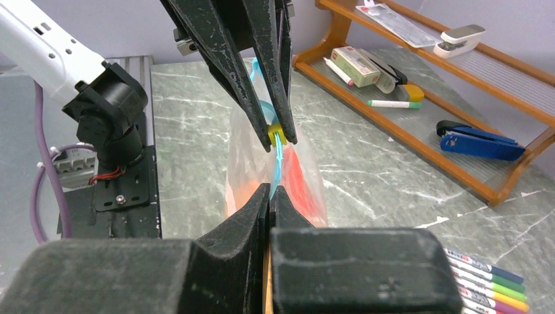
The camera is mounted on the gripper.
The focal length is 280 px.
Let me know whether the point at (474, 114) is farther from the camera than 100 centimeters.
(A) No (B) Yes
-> A
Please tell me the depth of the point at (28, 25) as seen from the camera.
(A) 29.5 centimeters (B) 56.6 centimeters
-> A
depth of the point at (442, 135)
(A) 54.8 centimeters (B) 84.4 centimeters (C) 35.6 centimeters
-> A
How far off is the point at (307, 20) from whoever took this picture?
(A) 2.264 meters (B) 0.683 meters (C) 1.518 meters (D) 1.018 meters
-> B
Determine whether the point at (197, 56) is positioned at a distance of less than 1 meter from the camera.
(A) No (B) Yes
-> B
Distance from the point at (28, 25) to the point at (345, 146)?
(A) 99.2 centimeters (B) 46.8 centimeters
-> B
